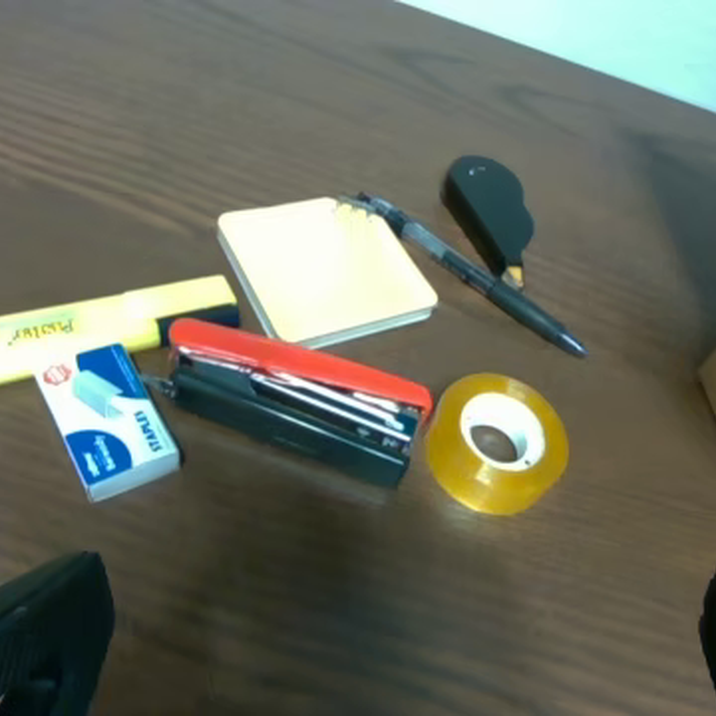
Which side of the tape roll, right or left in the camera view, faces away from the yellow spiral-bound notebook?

right

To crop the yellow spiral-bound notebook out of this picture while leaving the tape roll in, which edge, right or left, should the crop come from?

left

